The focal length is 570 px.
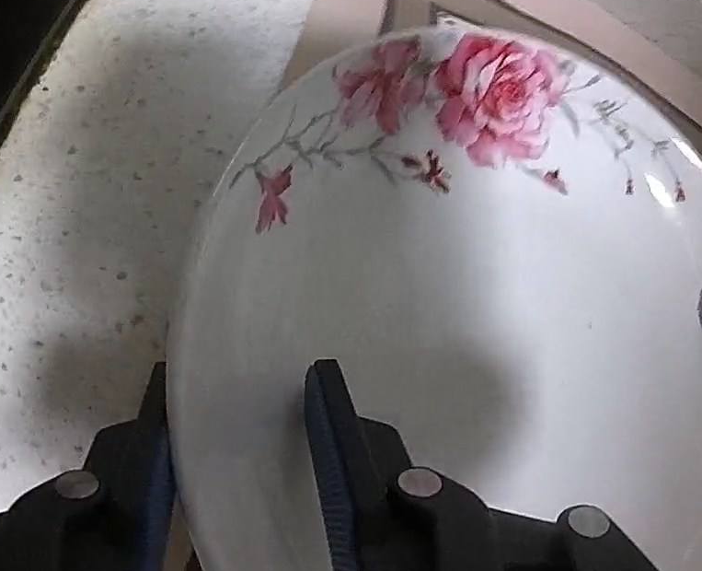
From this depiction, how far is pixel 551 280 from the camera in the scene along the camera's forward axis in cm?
17.8

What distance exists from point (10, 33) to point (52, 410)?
0.408ft

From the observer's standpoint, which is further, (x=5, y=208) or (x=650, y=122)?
(x=650, y=122)

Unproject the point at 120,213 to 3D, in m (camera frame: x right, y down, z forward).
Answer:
(-0.067, -0.021, 0.152)

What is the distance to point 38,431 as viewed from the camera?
0.133 meters

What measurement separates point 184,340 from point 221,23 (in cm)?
12.2

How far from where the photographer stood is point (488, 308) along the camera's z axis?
169 millimetres

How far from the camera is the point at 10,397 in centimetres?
13.2

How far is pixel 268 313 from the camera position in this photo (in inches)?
5.20

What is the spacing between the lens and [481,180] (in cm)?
17.3

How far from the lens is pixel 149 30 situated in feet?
0.543

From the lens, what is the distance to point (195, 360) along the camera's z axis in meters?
0.108

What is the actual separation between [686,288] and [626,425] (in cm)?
5.7

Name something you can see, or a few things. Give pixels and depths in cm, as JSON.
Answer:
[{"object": "rose-patterned plate", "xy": [478, 267], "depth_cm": 17.0}, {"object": "speckled countertop", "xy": [92, 120], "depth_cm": 15.4}]

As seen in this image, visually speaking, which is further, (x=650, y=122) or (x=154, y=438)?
(x=650, y=122)

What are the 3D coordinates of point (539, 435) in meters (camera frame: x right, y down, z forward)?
(0.061, 0.047, 0.166)

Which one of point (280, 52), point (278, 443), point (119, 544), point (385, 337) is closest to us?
point (119, 544)

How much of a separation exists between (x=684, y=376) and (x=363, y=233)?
0.141m
